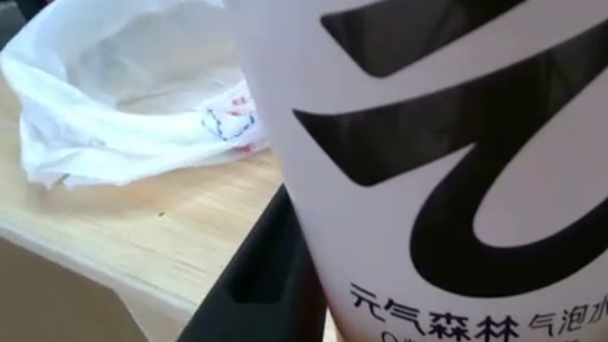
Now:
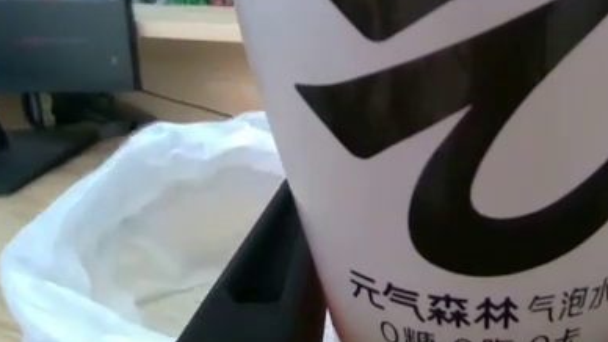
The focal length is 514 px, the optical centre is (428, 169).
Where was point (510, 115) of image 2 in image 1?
moved
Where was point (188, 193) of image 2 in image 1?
[152, 21]
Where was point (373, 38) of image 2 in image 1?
moved
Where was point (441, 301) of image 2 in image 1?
moved
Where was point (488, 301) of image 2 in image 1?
moved
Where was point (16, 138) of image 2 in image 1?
hidden
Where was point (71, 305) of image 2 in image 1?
[51, 83]
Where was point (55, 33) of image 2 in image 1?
out of view
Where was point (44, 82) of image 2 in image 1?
out of view
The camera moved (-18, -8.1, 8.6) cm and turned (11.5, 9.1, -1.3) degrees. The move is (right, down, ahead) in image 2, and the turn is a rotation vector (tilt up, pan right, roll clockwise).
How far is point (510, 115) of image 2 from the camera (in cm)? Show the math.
Same point in image 1: it moved, so can't triangulate
Estimated depth ≈ 5.6 cm
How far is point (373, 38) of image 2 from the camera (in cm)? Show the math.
Same point in image 1: it moved, so can't triangulate
Estimated depth ≈ 5.3 cm
